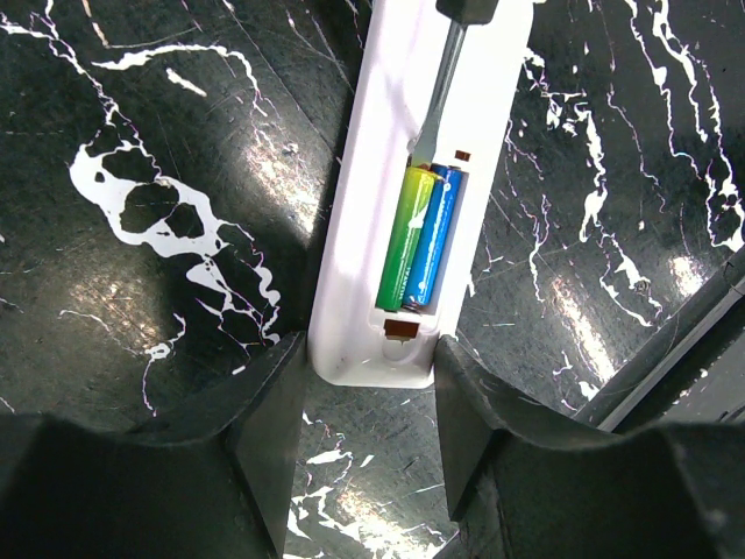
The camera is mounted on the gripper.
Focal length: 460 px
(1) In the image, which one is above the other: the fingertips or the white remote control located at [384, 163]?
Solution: The white remote control located at [384, 163].
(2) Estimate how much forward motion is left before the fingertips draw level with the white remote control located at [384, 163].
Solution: 2.7 centimetres.
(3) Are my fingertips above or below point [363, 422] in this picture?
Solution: Above.
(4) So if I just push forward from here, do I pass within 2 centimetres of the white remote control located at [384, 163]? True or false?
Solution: False.
